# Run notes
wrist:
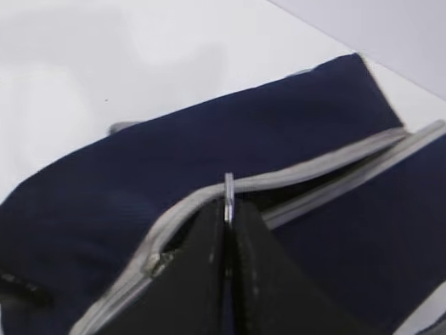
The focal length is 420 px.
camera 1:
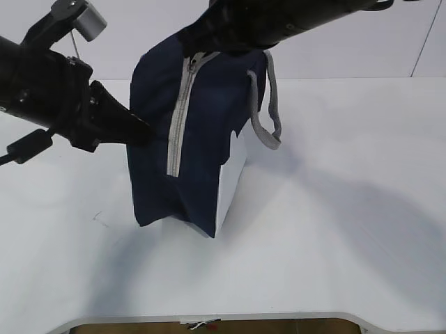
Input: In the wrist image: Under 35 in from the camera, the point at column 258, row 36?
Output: Yes
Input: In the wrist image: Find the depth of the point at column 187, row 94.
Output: 19.7 in
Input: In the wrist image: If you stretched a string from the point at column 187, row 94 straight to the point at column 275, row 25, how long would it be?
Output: 6.9 in
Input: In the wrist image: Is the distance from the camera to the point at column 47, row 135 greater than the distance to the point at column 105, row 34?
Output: No
